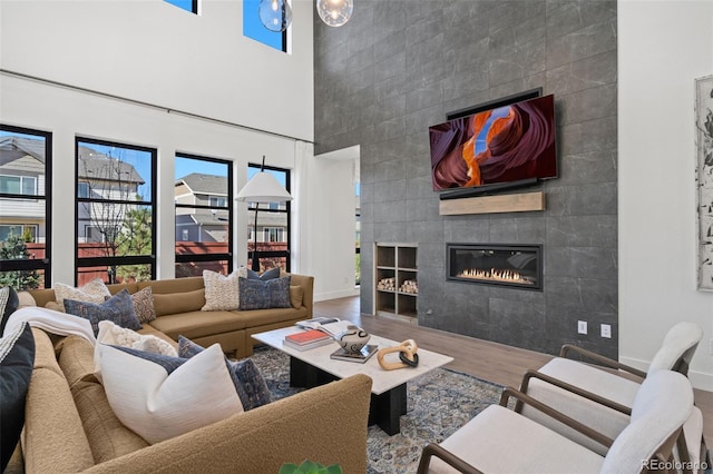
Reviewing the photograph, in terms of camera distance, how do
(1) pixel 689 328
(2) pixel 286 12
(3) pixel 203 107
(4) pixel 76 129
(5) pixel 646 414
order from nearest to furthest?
(5) pixel 646 414
(1) pixel 689 328
(2) pixel 286 12
(4) pixel 76 129
(3) pixel 203 107

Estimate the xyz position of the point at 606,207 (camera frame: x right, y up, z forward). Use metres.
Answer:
(2.15, 0.25, 3.14)

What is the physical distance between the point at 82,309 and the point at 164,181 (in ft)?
8.24

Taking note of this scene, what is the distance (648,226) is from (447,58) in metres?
2.76

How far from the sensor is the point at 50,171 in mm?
3963

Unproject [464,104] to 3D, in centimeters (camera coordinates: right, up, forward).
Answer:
(122, 151, 414)

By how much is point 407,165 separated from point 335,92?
196 centimetres

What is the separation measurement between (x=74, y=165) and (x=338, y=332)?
12.1ft

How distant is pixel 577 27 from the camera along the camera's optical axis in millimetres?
3322

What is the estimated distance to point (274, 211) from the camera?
595cm

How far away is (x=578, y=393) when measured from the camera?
5.09 feet

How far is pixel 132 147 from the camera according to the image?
460 cm

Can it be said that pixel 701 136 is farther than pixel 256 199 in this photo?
No

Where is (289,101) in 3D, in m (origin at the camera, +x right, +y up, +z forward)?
(-1.09, 2.19, 5.89)

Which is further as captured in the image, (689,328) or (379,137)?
(379,137)

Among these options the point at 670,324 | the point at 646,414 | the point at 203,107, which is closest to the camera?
the point at 646,414

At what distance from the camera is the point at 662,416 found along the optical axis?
3.06 ft

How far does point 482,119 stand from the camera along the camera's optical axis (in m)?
3.85

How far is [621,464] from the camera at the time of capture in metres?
0.90

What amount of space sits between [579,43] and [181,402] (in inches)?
160

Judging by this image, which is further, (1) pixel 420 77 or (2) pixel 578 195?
(1) pixel 420 77

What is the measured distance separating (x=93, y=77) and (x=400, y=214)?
395 cm

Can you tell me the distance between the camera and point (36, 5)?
3.83m
